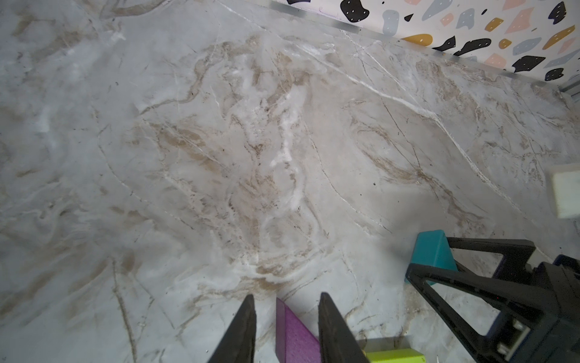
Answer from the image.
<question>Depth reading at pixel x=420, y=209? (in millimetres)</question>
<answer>It's about 244 millimetres away.</answer>
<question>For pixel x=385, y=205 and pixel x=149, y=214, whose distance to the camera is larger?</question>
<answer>Pixel x=385, y=205 is the farther one.</answer>
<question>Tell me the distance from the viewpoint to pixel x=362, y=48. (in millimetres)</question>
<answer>293 millimetres.</answer>
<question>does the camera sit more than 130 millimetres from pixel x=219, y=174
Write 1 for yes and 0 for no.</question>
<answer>1</answer>
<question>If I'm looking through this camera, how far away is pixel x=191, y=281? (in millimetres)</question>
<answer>I'd estimate 163 millimetres.</answer>
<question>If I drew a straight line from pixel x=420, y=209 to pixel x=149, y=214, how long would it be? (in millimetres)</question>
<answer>About 283 millimetres apart.</answer>
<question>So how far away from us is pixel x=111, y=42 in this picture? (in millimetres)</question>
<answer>It's about 196 millimetres away.</answer>
